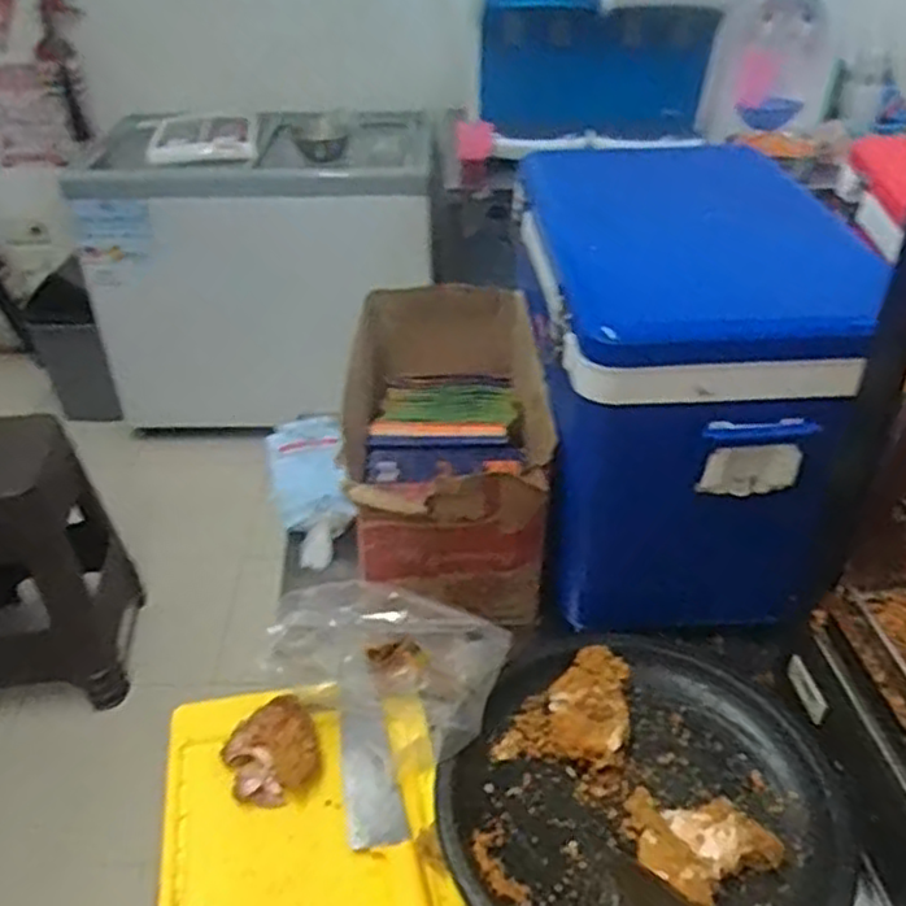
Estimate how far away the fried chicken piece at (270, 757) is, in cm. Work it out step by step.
Edge pixels: (273, 697), (273, 807)
Physical size ~ 10.2 cm
Size in the image = 807 - 697 = 110 px
Focal length ~ 850 px
Distance = focal length * physical size / size in the image = 850 * 10.2 / 110 = 78.8 cm
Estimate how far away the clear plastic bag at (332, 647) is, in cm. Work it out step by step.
Edge pixels: (277, 609), (487, 702)
Physical size ~ 22.4 cm
Size in the image = sqrt((487 - 277)**2 + (702 - 609)**2) = 230 px
Distance = focal length * physical size / size in the image = 850 * 22.4 / 230 = 82.8 cm
